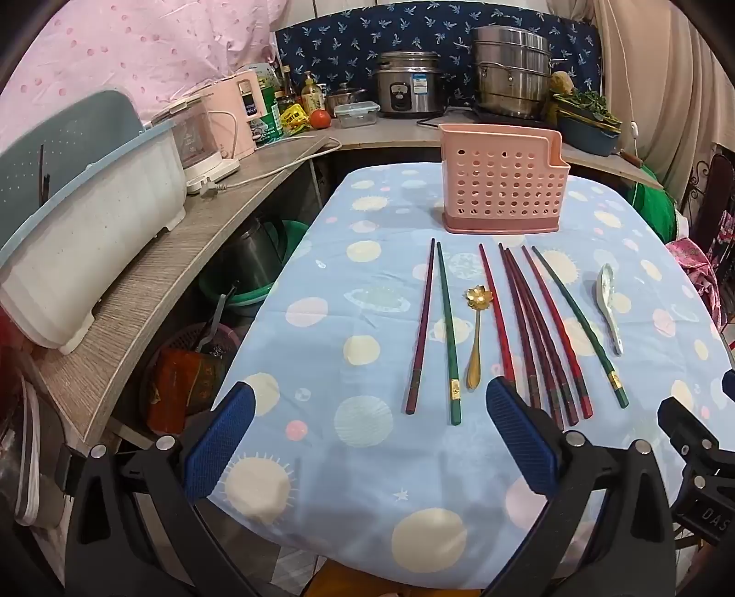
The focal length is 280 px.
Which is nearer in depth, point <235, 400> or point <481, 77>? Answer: point <235, 400>
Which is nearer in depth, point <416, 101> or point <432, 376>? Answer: point <432, 376>
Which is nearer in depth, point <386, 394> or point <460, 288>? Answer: point <386, 394>
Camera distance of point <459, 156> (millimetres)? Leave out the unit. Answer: 303
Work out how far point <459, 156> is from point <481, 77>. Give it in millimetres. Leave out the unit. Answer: 683
